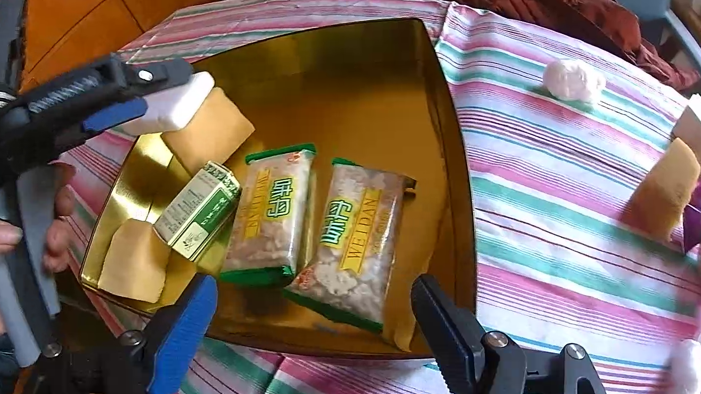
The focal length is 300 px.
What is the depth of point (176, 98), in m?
0.224
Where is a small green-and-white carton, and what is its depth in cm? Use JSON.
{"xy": [198, 215], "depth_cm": 20.7}
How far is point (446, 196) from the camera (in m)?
0.199
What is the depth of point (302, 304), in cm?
17.2
